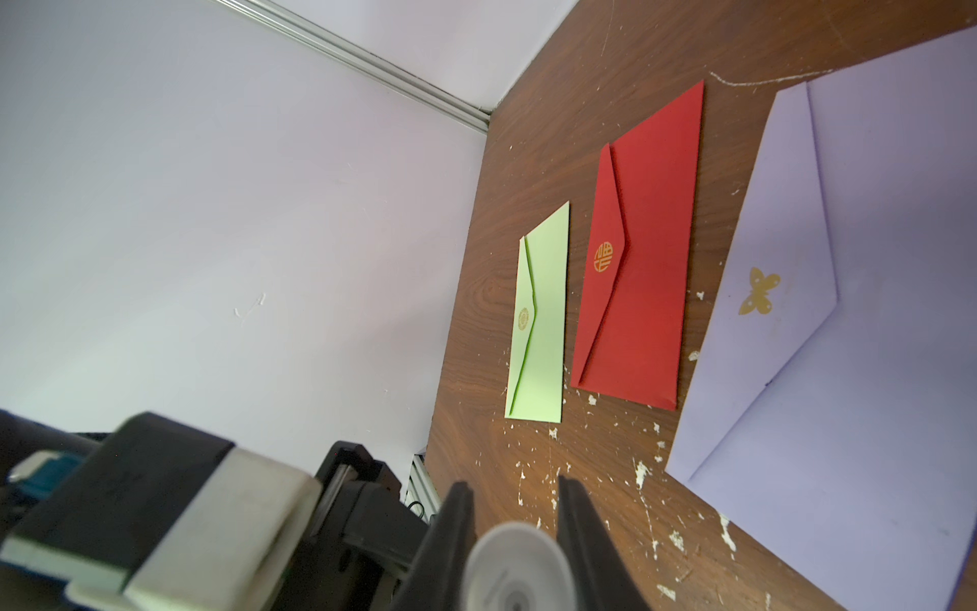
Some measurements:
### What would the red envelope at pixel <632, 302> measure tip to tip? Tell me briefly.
About 24.5 cm, I think.

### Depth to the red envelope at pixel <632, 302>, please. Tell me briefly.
Close to 29.4 cm.

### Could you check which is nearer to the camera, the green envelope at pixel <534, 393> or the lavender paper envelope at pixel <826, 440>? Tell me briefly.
The lavender paper envelope is closer.

